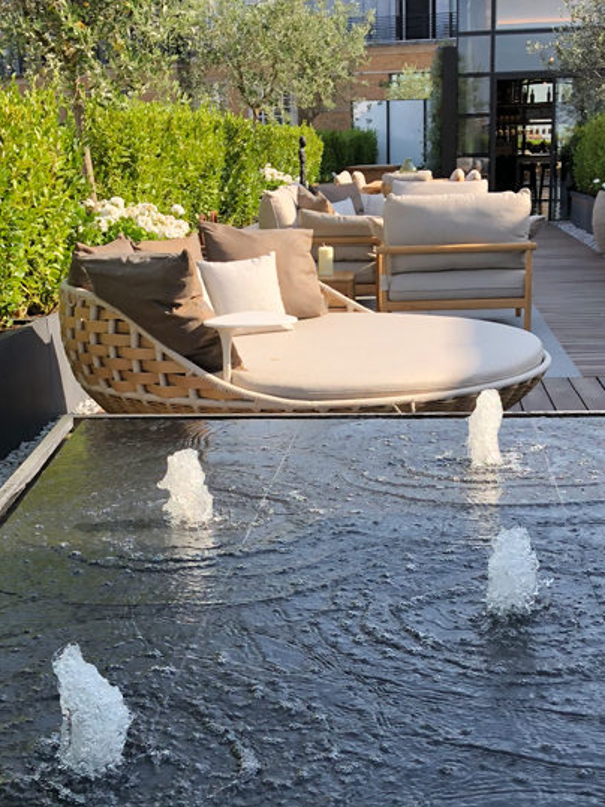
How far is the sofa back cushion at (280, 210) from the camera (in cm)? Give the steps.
Opposite edges: (280, 186), (280, 228)
Physical size: about 29.2 cm
Size in the image = 228 - 186 = 42 px
Focal length: about 1160 px
Distance from the camera = focal length * physical size / size in the image = 1160 * 29.2 / 42 = 806.5 cm
